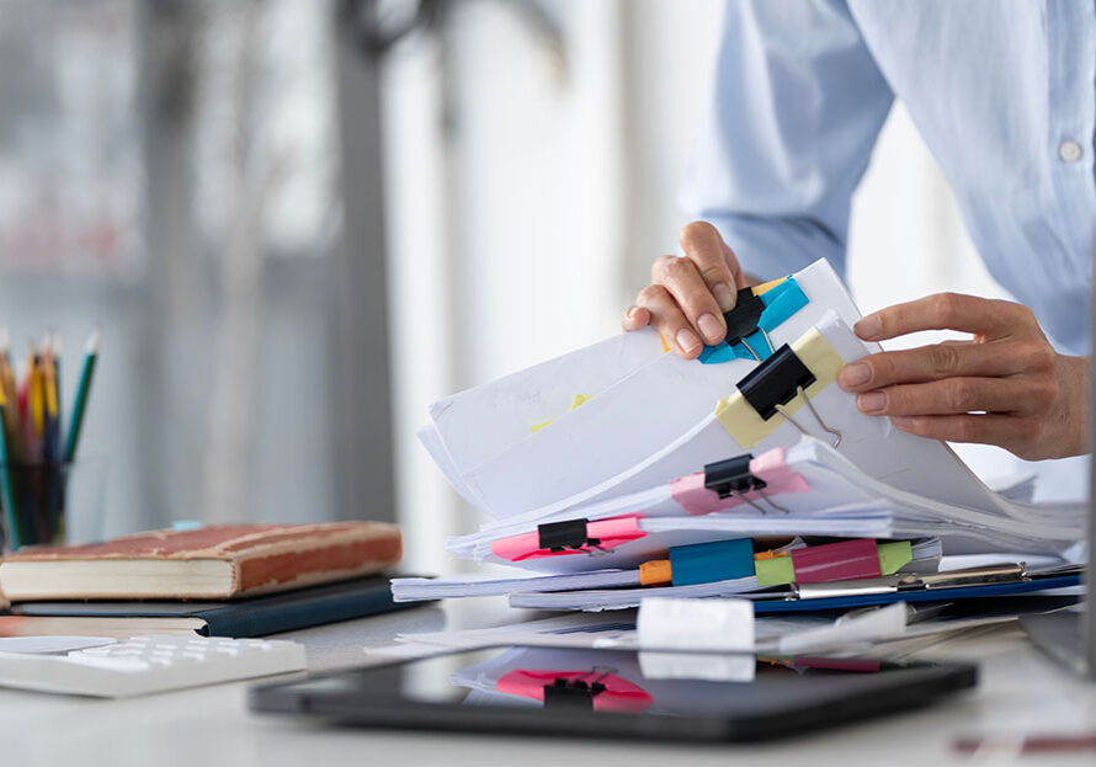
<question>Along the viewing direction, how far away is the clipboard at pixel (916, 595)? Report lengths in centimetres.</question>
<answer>78.3 cm</answer>
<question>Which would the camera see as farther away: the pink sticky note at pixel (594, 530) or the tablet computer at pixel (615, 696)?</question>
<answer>The pink sticky note</answer>
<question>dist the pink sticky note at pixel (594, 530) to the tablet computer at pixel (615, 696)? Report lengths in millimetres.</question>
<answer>147 mm</answer>
